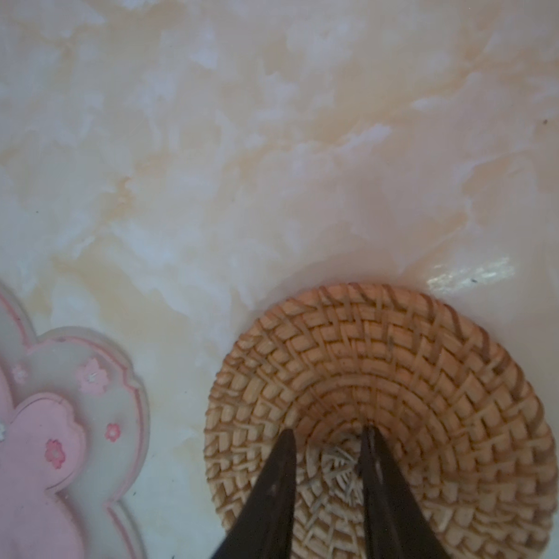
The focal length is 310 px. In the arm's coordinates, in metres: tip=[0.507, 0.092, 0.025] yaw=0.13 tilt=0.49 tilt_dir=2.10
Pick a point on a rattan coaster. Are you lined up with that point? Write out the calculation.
Rattan coaster: at (380, 386)
Spot straight below the gripper: (327, 445)
Offset right in the image ≈ 0.017 m
Offset up in the image ≈ 0.019 m
Image right, in the arm's axes = (cos(yaw), sin(yaw)) = (cos(0.13), sin(0.13)) = (0.992, 0.130)
Image up, in the arm's axes = (-sin(yaw), cos(yaw)) = (-0.130, 0.992)
Move = offset right × image right + offset up × image up = 0.017 × (0.992, 0.130) + 0.019 × (-0.130, 0.992) = (0.014, 0.021) m
Goal = tip + move = (0.507, 0.092) + (0.014, 0.021) = (0.521, 0.113) m
Distance to move = √(0.014² + 0.021²) = 0.025 m
Lined up (within 0.02 m)? 0.025 ≥ 0.02, so no
